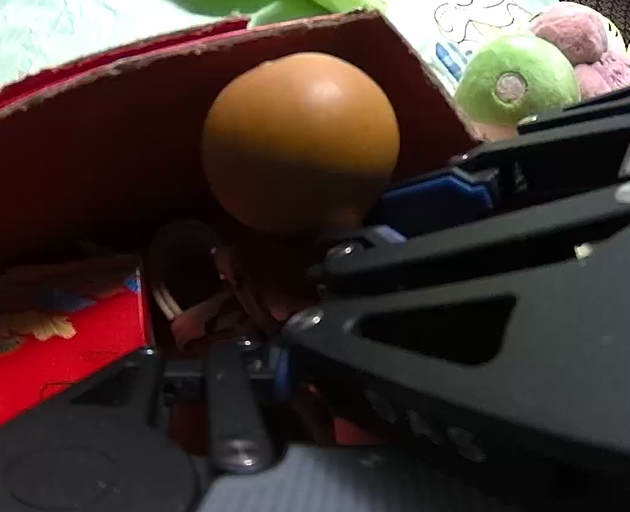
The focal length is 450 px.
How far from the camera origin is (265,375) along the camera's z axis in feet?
0.345

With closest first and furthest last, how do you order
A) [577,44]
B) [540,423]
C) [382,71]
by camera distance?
[540,423] < [382,71] < [577,44]

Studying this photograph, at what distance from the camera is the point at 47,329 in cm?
16.2

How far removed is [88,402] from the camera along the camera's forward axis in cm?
8.0

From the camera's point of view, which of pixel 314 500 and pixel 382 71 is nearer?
pixel 314 500

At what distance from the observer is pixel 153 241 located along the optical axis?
0.198 m

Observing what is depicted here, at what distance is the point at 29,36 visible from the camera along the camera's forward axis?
0.259 metres

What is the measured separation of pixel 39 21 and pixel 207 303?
0.278 metres

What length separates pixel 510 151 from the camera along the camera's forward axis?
0.107 m

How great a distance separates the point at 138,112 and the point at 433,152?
105 millimetres

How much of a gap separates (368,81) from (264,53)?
0.049m

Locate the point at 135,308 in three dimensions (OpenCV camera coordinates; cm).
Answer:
(-7.4, 2.3, 17.4)

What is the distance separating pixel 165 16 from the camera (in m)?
0.293

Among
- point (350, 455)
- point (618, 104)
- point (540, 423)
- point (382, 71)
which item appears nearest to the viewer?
point (540, 423)

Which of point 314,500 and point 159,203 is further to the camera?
point 159,203

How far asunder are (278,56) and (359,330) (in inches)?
4.60

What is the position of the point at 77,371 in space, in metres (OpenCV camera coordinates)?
(-0.097, 0.048, 0.158)

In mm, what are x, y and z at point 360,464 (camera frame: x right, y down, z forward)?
(5, 29, 58)

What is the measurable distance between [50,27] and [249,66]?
0.802 feet

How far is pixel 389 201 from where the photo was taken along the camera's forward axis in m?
0.134

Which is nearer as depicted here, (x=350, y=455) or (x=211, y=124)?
(x=350, y=455)

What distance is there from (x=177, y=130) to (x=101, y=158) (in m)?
0.030

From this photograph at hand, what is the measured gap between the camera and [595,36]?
238mm
